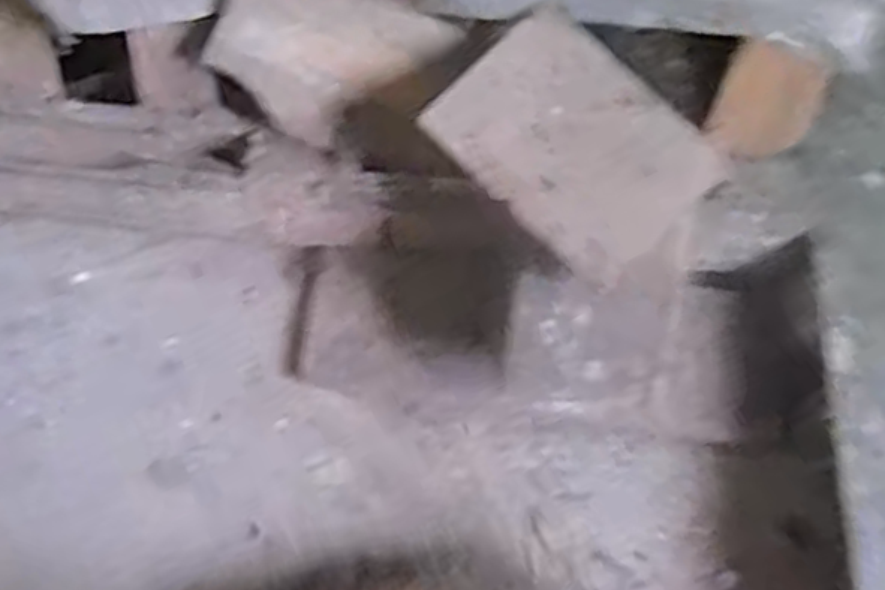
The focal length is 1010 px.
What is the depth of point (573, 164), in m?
1.010
